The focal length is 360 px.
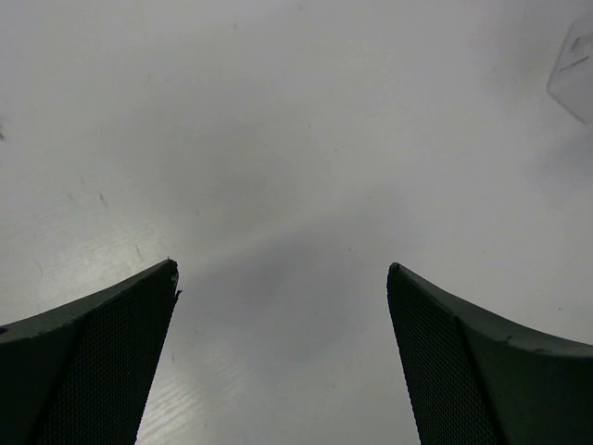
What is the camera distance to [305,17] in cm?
41.0

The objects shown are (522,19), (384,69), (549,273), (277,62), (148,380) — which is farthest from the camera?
(522,19)

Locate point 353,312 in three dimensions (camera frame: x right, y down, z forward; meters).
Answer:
(0.062, 0.094, 0.389)

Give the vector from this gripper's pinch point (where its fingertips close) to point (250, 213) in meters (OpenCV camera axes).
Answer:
(-0.039, -0.029, 0.218)

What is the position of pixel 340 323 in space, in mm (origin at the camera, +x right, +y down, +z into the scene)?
(48, 104, 383)

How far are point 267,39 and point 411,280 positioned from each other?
357mm

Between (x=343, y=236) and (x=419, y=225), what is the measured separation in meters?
0.098

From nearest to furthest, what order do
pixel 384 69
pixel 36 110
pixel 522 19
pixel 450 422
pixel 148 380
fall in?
pixel 450 422 → pixel 148 380 → pixel 36 110 → pixel 384 69 → pixel 522 19

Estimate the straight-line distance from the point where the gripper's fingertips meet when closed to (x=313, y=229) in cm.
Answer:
23.8

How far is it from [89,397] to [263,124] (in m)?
0.331

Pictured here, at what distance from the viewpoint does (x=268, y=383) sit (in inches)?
13.97

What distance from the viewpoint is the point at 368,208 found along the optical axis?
1.334 feet

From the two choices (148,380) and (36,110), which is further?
(36,110)

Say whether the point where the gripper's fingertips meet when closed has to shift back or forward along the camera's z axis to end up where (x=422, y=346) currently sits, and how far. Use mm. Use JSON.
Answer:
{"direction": "back", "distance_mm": 41}

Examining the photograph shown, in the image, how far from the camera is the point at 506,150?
47.5cm

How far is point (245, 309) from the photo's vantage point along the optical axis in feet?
1.168

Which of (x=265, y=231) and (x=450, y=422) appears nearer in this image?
(x=450, y=422)

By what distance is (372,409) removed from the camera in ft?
1.258

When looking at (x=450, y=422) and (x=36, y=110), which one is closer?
(x=450, y=422)

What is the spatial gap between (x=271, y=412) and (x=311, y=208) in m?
0.208

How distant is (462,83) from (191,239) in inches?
15.40

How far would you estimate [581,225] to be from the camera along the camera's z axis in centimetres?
50.1

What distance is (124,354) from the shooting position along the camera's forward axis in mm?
103

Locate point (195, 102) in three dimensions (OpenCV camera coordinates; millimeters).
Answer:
(-100, -123, 364)

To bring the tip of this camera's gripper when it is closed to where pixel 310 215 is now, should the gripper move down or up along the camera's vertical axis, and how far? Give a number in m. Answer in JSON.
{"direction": "up", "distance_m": 0.028}

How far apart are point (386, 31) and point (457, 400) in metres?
0.455

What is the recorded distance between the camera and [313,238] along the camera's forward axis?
385mm
